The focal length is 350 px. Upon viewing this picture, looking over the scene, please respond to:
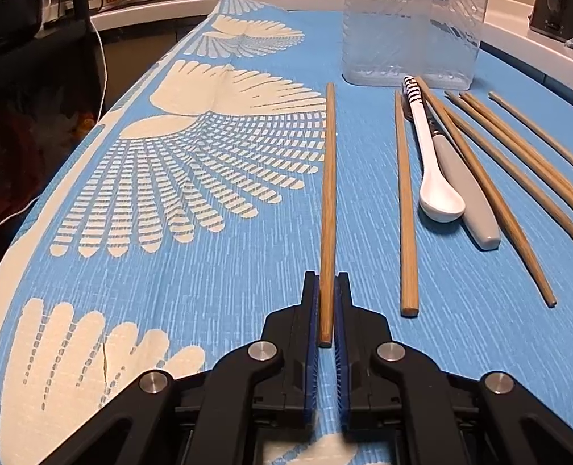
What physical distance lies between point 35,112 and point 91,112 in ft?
0.505

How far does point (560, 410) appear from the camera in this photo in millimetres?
82

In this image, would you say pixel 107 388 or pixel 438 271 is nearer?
pixel 107 388

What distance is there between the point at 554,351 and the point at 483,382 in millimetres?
69

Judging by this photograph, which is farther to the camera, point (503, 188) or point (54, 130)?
point (54, 130)

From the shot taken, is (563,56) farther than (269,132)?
Yes

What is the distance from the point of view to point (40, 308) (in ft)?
0.378

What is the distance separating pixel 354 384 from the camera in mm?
73

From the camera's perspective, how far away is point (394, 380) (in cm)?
7.3

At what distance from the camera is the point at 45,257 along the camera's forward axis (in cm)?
13.3

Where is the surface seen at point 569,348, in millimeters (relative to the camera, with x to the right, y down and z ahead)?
(107, 50, 98)

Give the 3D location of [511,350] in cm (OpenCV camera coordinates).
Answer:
(8.0, 4.6, 10.4)

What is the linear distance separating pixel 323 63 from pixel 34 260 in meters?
0.340

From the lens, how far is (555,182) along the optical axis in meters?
0.171

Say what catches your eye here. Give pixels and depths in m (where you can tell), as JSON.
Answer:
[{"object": "grey-handled utensil", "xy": [469, 196], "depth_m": 0.162}, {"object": "wooden chopstick", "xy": [328, 191], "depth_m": 0.180}, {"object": "clear plastic holder", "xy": [412, 9]}, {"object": "white spoon", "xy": [432, 168], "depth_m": 0.183}]

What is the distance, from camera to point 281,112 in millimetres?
255

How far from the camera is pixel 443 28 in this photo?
0.900ft

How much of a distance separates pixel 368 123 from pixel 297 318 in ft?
0.618
